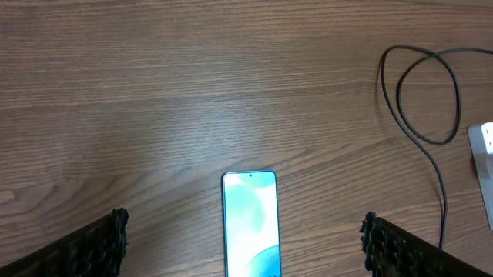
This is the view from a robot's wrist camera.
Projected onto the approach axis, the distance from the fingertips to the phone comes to 16 cm.
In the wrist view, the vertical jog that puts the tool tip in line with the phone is 19 cm down.
